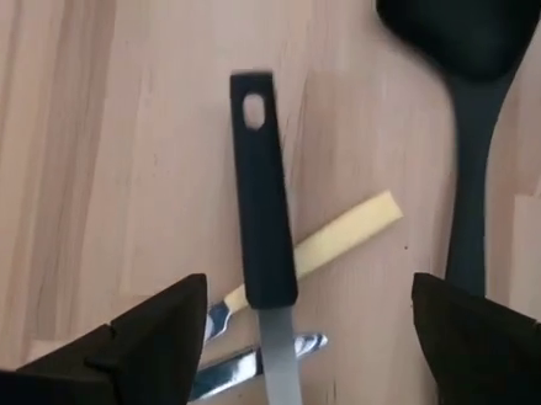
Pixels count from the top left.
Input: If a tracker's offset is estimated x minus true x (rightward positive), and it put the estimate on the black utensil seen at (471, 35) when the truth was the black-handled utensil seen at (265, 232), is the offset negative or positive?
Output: positive
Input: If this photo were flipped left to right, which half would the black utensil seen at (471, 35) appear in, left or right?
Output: left
